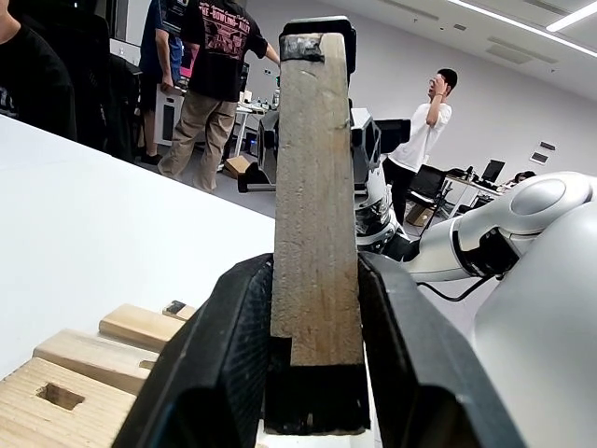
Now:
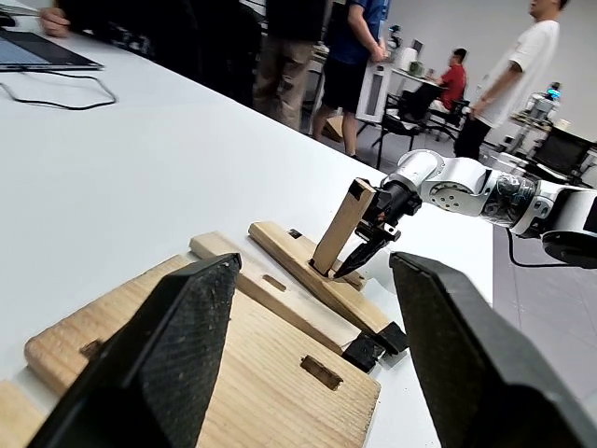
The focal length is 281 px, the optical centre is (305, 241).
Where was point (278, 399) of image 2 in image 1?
out of view
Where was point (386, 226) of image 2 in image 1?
hidden
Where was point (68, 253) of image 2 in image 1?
out of view
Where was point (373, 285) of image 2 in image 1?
hidden
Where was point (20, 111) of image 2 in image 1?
out of view
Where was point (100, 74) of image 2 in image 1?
out of view
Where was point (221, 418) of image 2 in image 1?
out of view
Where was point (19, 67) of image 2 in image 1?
out of view
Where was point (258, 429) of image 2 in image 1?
out of view
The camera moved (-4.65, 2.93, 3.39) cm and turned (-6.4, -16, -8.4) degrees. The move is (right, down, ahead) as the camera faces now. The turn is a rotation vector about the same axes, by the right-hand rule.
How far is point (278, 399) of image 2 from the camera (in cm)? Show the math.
In image 1: out of view, so can't triangulate
Estimated depth ~ 20.2 cm
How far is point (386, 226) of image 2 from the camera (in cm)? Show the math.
In image 1: hidden, so can't triangulate
Estimated depth ~ 33.8 cm
